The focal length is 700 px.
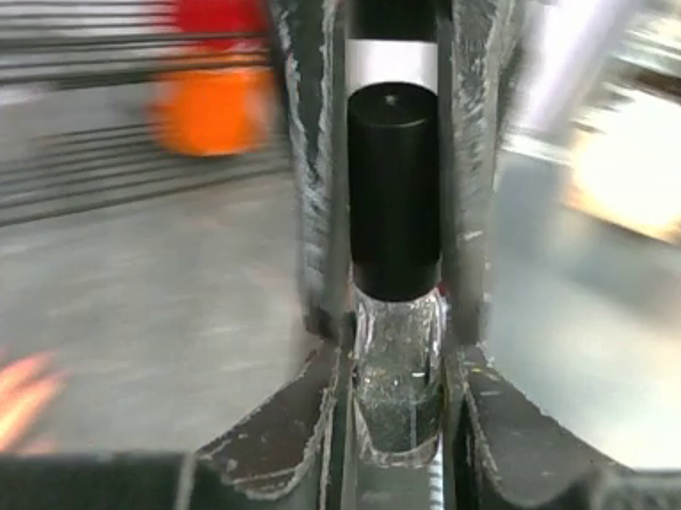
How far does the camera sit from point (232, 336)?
57.4 centimetres

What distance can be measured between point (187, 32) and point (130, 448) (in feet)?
1.06

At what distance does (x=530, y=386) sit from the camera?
61.7 cm

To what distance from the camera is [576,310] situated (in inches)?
27.61

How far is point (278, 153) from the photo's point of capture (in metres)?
0.75

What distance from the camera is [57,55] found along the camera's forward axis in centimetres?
75.2

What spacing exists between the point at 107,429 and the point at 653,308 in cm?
56.1

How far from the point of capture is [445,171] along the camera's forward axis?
0.352ft

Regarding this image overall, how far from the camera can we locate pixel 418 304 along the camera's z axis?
0.12 metres

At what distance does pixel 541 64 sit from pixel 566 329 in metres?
0.35

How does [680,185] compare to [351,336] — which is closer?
[351,336]

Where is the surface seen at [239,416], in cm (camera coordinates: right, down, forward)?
(-7.4, 11.9, 52.8)

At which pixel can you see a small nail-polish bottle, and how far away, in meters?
(399, 384), 0.123 meters

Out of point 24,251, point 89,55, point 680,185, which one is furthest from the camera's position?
point 680,185

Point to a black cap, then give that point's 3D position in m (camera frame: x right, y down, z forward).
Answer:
[393,194], at (0.009, -0.010, 0.110)

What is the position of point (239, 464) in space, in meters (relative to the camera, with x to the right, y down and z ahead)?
(-0.011, 0.023, 0.079)

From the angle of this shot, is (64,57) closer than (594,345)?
No

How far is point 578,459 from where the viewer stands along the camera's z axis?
0.08 metres

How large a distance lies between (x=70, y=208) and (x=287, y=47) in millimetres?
563
